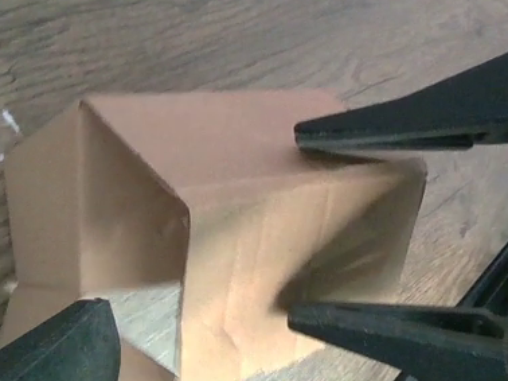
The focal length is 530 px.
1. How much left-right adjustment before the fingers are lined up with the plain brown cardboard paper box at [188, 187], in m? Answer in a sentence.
The lateral offset of the plain brown cardboard paper box at [188, 187] from the gripper fingertips is 0.029m to the left.
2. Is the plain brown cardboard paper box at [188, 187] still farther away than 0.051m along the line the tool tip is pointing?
No.
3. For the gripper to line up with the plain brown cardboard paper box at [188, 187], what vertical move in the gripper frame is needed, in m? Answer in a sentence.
The end-effector-frame vertical offset from the gripper line to the plain brown cardboard paper box at [188, 187] comes out to 0.008m up.
